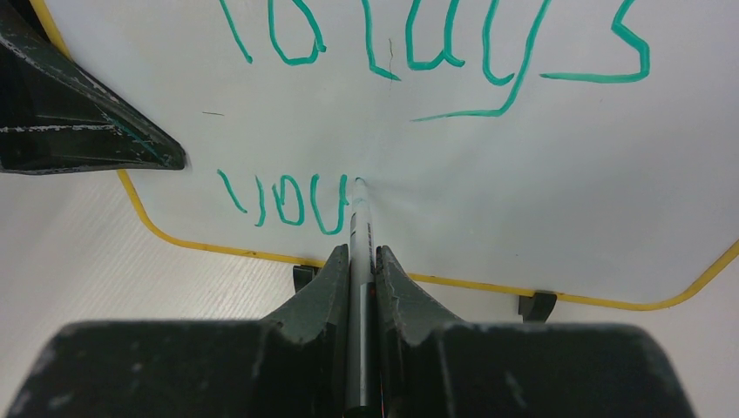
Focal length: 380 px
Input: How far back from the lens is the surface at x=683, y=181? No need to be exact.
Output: ~18 cm.
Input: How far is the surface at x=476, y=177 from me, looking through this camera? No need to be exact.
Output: ~19 cm.
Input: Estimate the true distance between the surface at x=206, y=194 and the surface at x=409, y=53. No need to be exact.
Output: ~15 cm.
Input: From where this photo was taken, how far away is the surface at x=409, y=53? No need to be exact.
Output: ~16 cm.
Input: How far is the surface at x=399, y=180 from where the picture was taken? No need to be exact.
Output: ~20 cm.
